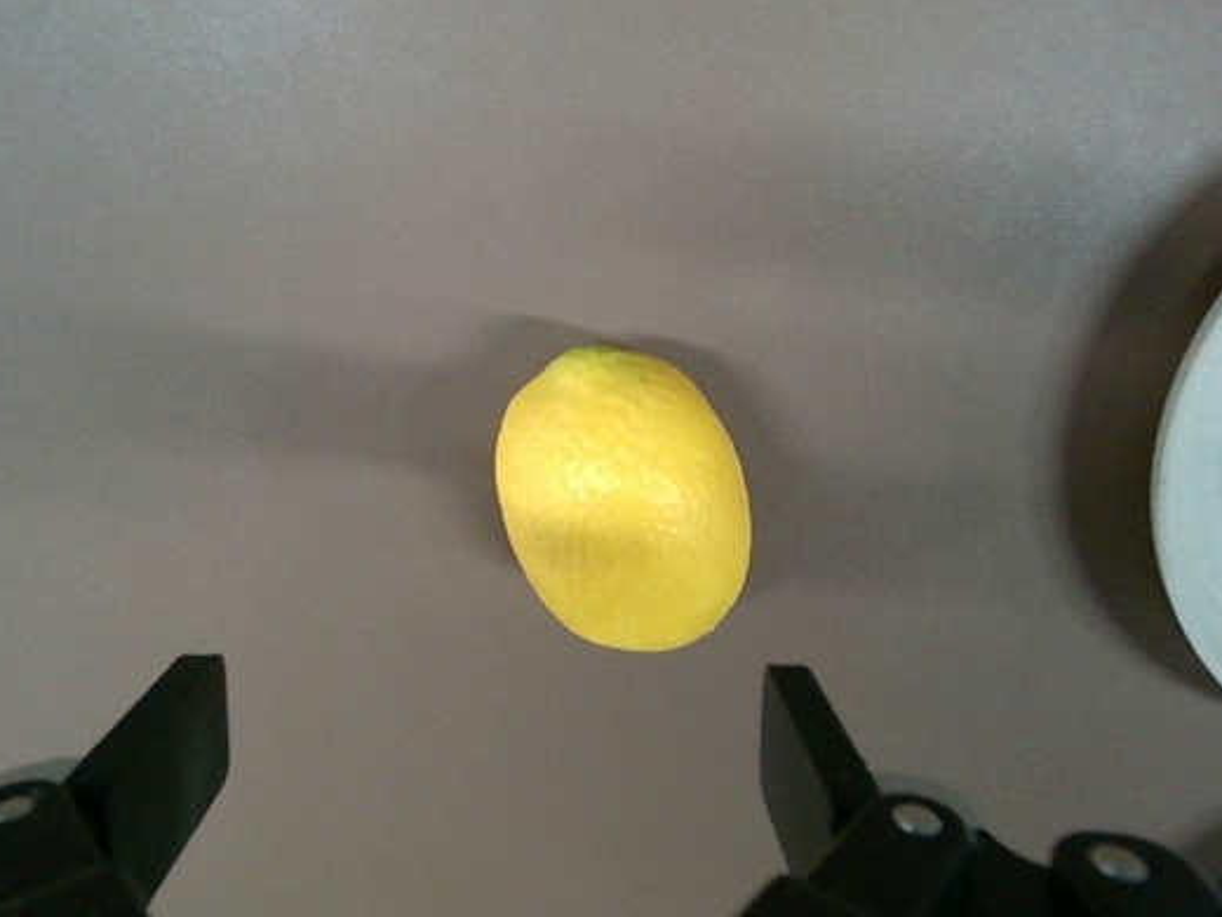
Operator: open gripper how much for the lemon? Report lengths in centimeters. No need to be exact.
Robot: Measured across, the lemon comes to 6 cm.
Operator: How far does the lemon lie from the point of view of this shot? Report lengths in centimeters. No need to be exact.
Robot: From the lens, the lemon is about 21 cm away.
